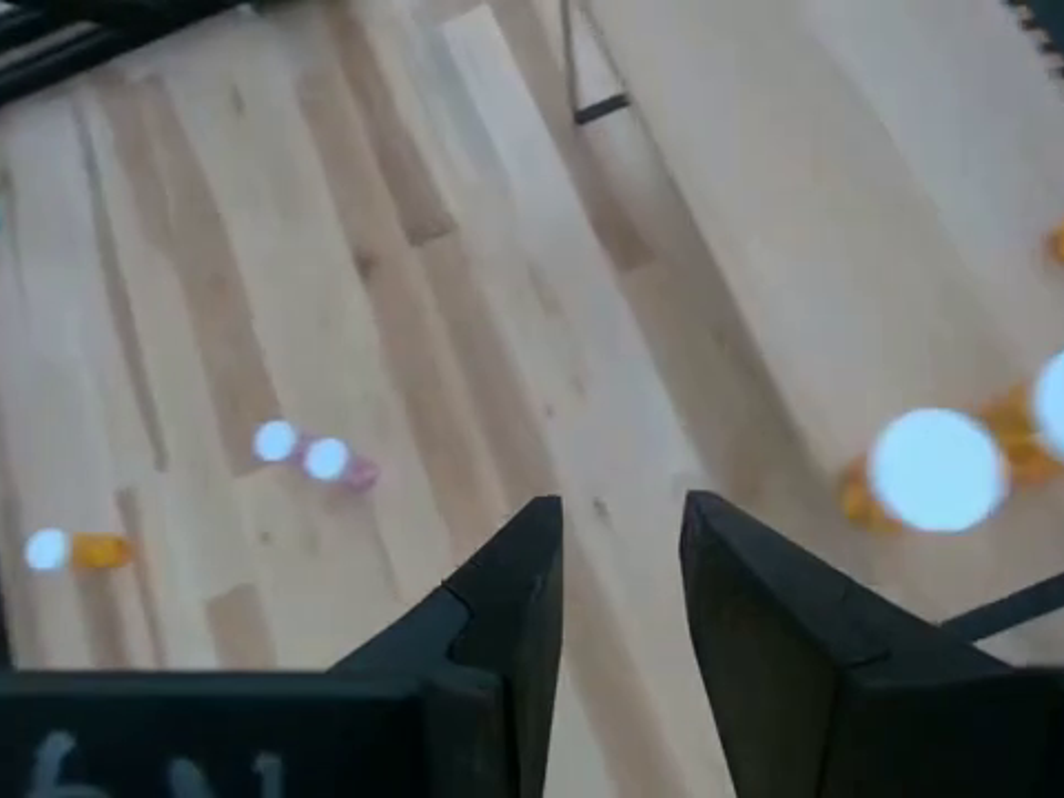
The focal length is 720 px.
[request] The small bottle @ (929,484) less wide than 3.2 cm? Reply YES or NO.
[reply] NO
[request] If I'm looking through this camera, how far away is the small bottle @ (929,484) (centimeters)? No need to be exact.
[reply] About 25 cm.
